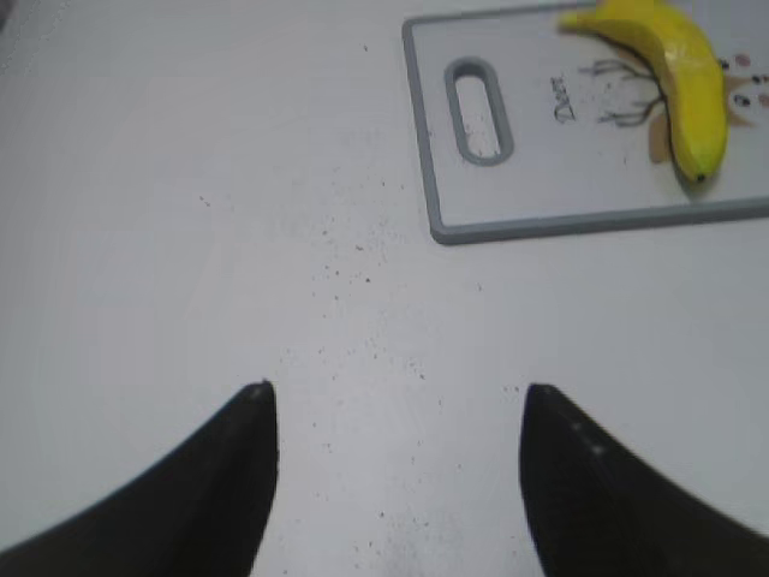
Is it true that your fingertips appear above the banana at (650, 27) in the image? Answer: No.
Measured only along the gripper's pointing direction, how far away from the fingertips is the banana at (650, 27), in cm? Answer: Roughly 37.1 cm.
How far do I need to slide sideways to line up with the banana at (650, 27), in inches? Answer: I'd say 7.4 in right.
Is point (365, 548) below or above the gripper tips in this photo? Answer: In the photo, point (365, 548) is below the gripper tips.
